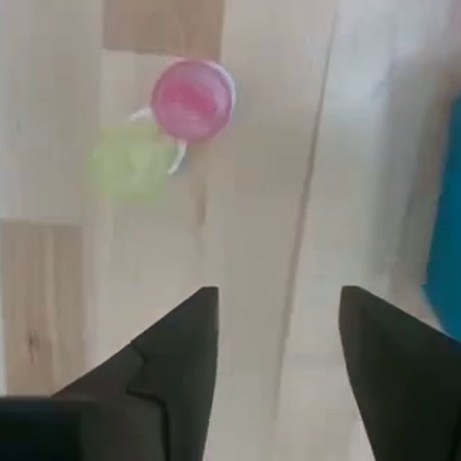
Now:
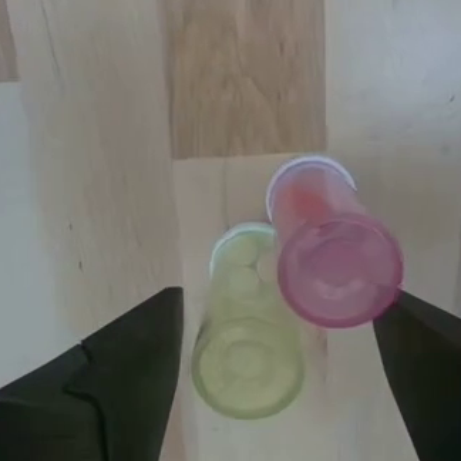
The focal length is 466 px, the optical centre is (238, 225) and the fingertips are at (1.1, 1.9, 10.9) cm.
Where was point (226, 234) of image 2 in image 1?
[138, 110]
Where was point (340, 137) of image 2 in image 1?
[230, 54]
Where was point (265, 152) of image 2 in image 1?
[173, 54]
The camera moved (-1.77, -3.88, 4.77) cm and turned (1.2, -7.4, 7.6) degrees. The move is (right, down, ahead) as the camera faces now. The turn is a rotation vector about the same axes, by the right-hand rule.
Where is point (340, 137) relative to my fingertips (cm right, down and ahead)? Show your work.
Same point in image 1: (230, 54)
Lens distortion: small
Corrected for the turn = (230, 54) rotated by (-1.2, 7.4, -7.6) degrees = (268, 63)
Disparity in y = 63 - 137 = -74 px
Pixels from centre = 63 - 225 = -162 px
Depth = (focal length · move down - pixels from centre · move ahead) / disparity = (466 · (-3.88) - (-162) · 4.77) / (-74) = (-1808.08 - (-772.74)) / (-74) = -1035.34 / (-74) = 14.0 cm
Right of the camera = (x - centre x) · depth / focal length = (340 - 238) · 14.0 / 466 = 3.1 cm
Down from the camera = (y - centre y) · depth / focal length = (137 - 225) · 14.0 / 466 = -2.6 cm
From the fingertips = (right, down, depth) - fingertips = (3.1, -2.6, 14.0) - (1.1, 1.9, 10.9) = (2.0, -4.5, 3.1) cm
Between the fingers? no
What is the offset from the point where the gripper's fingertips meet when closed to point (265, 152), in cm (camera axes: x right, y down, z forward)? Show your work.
Same point in image 1: (173, 54)
Lens distortion: small
Corrected for the turn = (173, 54) rotated by (-1.2, 7.4, -7.6) degrees = (213, 73)
Disparity in y = 73 - 152 = -79 px
Pixels from centre = 73 - 225 = -152 px
Depth = (focal length · move down - pixels from centre · move ahead) / disparity = (466 · (-3.88) - (-152) · 4.77) / (-79) = (-1808.08 - (-725.04)) / (-79) = -1083.04 / (-79) = 13.7 cm
Right of the camera = (x - centre x) · depth / focal length = (265 - 238) · 13.7 / 466 = 0.8 cm
Down from the camera = (y - centre y) · depth / focal length = (152 - 225) · 13.7 / 466 = -2.1 cm
From the fingertips = (right, down, depth) - fingertips = (0.8, -2.1, 13.7) - (1.1, 1.9, 10.9) = (-0.3, -4.0, 2.8) cm
Between the fingers? no
